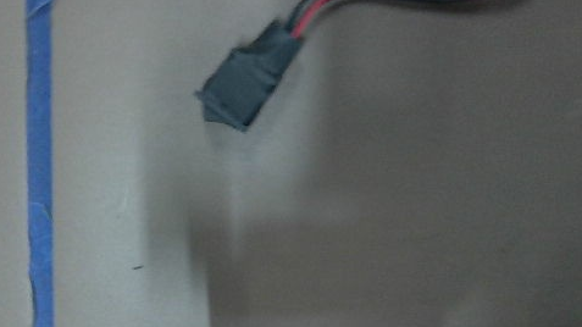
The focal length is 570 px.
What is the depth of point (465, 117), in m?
0.20
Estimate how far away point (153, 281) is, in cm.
21.6
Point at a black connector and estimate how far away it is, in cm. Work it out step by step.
Location: (234, 94)
Edge pixels: (213, 121), (286, 30)
Span in the image = sqrt((286 - 213)^2 + (121 - 30)^2) = 117 px
Actual span: about 3.9 cm
Depth = focal length * actual span / span in the image = 570 * 3.9 / 117 = 19.0 cm
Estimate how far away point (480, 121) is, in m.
0.19
